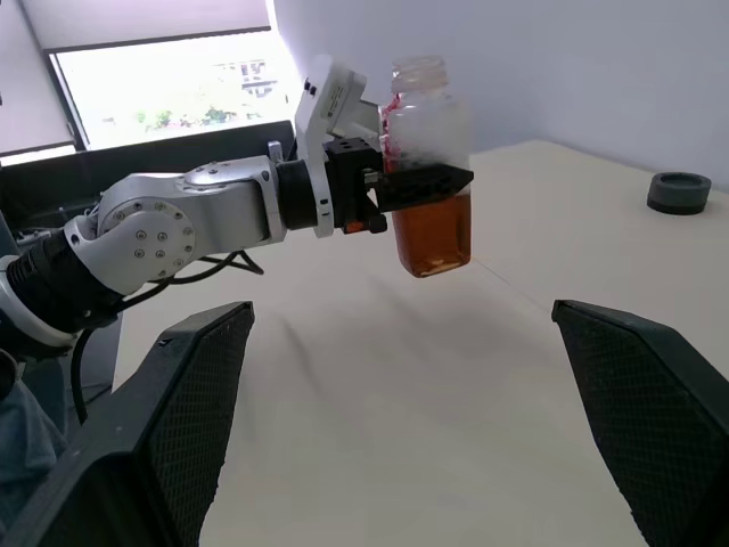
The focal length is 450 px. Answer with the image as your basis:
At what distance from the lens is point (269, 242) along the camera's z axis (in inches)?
12.24

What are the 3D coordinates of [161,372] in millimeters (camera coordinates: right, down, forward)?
(-29, 15, 68)

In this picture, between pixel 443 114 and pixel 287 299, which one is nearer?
pixel 443 114

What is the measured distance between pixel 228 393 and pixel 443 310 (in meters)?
0.366

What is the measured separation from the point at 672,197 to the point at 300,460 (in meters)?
0.571

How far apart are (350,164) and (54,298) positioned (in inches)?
7.91

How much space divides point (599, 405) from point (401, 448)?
0.240 meters

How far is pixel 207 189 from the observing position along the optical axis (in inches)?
11.01

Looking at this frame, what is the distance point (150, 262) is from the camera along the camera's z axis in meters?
0.277

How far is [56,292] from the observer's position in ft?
0.889

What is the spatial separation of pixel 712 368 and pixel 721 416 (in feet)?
0.036

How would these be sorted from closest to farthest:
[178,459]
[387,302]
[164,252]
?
[178,459] < [164,252] < [387,302]

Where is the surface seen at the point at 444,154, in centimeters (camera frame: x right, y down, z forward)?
(6.0, -7.9, 29.5)

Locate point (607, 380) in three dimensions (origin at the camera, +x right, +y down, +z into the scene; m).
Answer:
(0.047, 0.020, 0.083)

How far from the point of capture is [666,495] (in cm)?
6.7

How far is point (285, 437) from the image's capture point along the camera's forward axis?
321 mm

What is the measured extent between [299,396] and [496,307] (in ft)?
0.679

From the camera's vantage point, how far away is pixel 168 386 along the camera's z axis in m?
0.064

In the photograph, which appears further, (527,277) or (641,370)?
(527,277)

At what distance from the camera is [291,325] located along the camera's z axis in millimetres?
433

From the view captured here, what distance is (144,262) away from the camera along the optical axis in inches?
10.85

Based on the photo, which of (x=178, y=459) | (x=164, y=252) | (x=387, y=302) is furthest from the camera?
(x=387, y=302)

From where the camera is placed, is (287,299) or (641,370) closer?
(641,370)
